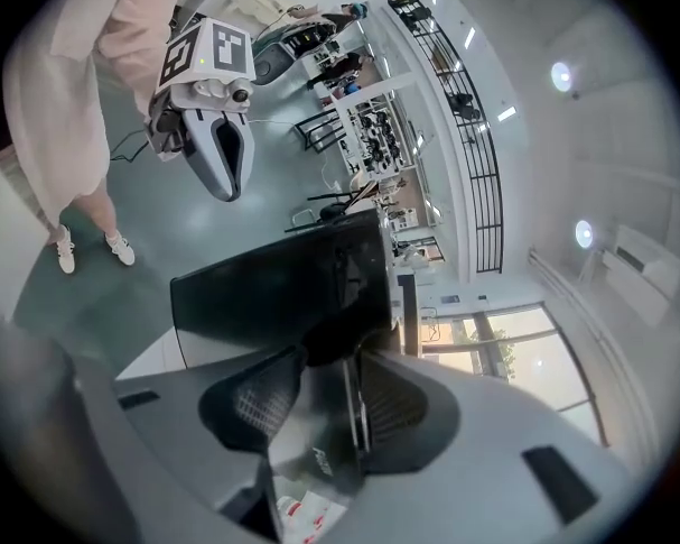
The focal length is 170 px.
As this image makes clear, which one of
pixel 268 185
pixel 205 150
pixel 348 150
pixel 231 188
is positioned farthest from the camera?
pixel 348 150

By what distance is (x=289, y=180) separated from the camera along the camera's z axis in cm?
194.9

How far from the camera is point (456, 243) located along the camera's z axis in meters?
4.269

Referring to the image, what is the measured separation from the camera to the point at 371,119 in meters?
3.193

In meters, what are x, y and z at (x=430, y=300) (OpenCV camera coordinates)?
(2.491, 0.781, 4.342)

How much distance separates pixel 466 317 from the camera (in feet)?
12.069

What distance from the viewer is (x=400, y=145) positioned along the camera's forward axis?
345.9 cm

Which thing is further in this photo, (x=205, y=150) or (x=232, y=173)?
(x=232, y=173)

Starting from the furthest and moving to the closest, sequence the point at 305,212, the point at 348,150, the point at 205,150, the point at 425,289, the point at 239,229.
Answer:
1. the point at 425,289
2. the point at 348,150
3. the point at 305,212
4. the point at 239,229
5. the point at 205,150

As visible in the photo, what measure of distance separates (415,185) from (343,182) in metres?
3.274

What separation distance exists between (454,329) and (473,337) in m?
0.498

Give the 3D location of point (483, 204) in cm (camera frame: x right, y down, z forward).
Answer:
(360.7, -163.6, 335.3)

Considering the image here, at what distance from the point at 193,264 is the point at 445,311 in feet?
15.962

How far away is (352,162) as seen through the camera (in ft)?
13.248

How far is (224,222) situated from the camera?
1.221 metres

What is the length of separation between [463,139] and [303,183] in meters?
3.871

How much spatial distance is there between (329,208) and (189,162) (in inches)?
67.66

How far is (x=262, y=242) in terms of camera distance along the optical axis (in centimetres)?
154.2

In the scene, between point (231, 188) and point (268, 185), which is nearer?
point (231, 188)

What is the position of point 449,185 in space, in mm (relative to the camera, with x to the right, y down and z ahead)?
(2736, -2100, 3501)

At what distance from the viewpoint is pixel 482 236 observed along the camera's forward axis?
3.723 meters

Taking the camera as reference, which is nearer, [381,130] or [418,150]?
[381,130]

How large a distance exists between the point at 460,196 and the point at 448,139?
54.34 inches
